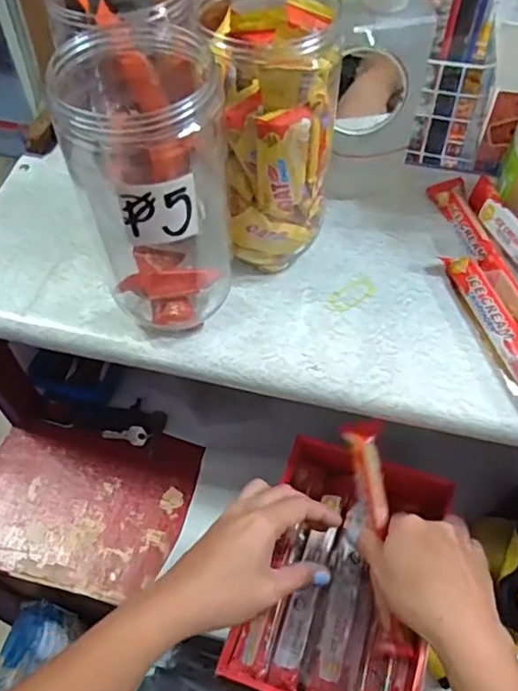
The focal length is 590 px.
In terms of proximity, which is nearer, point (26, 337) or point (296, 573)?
point (296, 573)

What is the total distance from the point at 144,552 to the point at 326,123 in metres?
0.40

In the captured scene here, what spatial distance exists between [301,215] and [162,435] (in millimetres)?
292

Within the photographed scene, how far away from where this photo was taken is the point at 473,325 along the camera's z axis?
0.45 m

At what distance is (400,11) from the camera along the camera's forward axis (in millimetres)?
425

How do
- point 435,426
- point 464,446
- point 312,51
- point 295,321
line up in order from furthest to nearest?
1. point 464,446
2. point 295,321
3. point 435,426
4. point 312,51

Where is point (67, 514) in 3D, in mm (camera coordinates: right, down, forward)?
(-187, 165, 570)

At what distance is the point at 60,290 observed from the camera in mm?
475

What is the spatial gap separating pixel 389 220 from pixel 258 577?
314 mm

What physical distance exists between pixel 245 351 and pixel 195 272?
6.9 cm

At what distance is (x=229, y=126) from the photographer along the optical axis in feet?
1.25

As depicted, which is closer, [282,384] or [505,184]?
[282,384]

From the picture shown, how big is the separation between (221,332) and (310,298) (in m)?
0.08

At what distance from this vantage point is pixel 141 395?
643 mm

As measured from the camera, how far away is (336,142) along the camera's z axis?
1.531ft

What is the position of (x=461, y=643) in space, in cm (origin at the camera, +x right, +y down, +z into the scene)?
(11.9, 17.6, 34.1)

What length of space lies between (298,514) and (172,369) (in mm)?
141

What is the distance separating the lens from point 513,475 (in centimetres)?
56.6

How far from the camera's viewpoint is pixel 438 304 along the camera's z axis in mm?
465

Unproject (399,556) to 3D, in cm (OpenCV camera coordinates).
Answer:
(9.3, 14.1, 38.8)

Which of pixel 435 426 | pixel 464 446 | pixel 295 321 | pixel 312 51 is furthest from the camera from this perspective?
pixel 464 446

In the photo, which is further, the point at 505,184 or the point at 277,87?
the point at 505,184

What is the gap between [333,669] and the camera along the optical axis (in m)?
0.46
